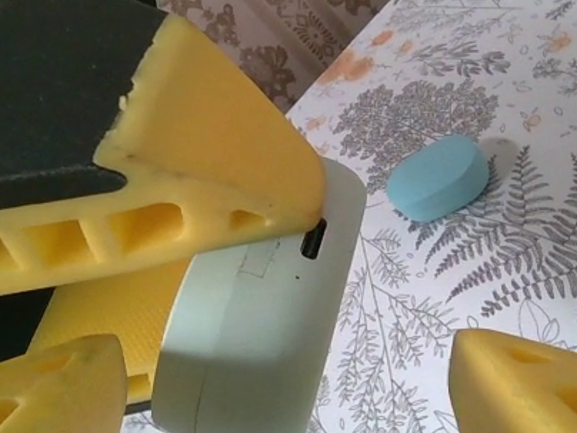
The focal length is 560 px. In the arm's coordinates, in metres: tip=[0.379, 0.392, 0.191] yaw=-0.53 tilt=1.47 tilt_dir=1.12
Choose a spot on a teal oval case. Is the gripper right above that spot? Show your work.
Teal oval case: pixel (437, 180)
Spot straight below the gripper: (288, 357)
Gap right in the picture ≈ 0.001 m
Gap up in the picture ≈ 0.196 m
Picture right, in the arm's axes = (cos(yaw), sin(yaw)) = (cos(-0.53), sin(-0.53)) = (0.863, -0.506)
Picture up, in the arm's axes = (-sin(yaw), cos(yaw)) = (0.506, 0.863)
Move = gap right × picture right + gap up × picture up = 0.001 × (0.863, -0.506) + 0.196 × (0.506, 0.863) = (0.100, 0.169) m
New position = tip + move = (0.379, 0.392) + (0.100, 0.169) = (0.479, 0.561) m
Distance to move = √(0.100² + 0.169²) = 0.196 m
Lined up (within 0.02 m)? 0.196 ≥ 0.02, so no
